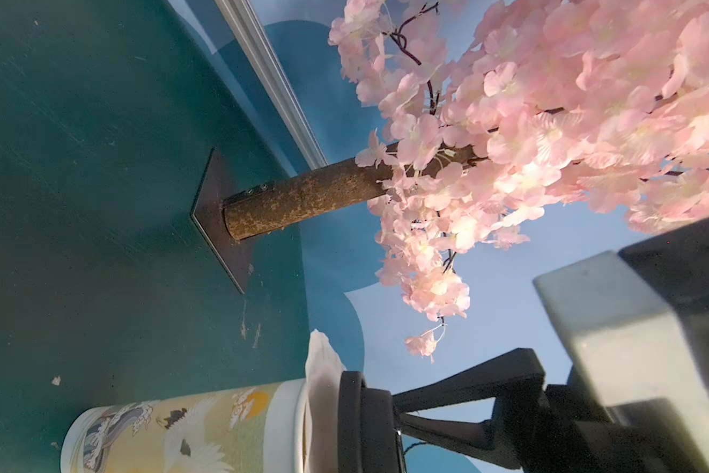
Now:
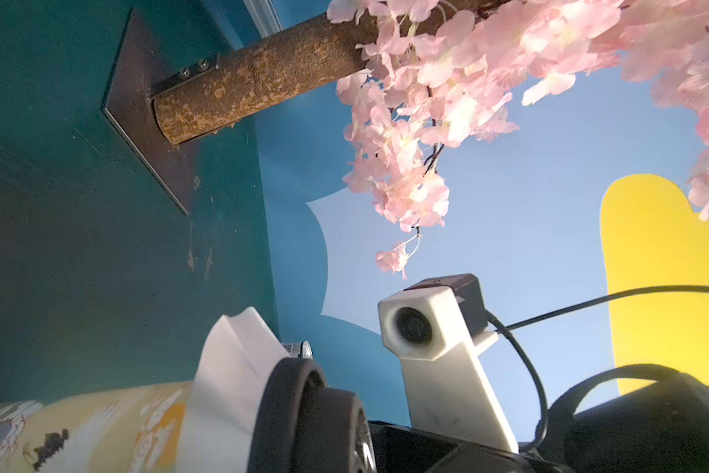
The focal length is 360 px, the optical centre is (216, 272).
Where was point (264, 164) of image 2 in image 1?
[306, 258]
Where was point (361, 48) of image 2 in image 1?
[381, 182]
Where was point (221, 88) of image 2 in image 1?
[276, 203]
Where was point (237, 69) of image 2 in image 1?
[288, 191]
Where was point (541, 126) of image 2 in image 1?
[558, 241]
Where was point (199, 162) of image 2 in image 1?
[253, 254]
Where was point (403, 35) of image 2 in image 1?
[410, 176]
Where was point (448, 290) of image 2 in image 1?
moved
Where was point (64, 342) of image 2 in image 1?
[155, 376]
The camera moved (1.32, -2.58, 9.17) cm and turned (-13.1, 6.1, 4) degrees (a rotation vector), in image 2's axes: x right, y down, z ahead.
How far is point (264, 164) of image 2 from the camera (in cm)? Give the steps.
Same point in image 1: (306, 258)
Lens distortion: small
Without the rotation = (306, 258) rotated by (13.1, -6.1, -4) degrees = (265, 169)
Shift in y = 169 − 164 = 5 px, too small to triangulate
Estimated depth ≈ 67.8 cm
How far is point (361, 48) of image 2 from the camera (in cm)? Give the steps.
Same point in image 1: (381, 182)
Lens distortion: small, but non-square pixels can throw off triangulation
Estimated depth ≈ 28.3 cm
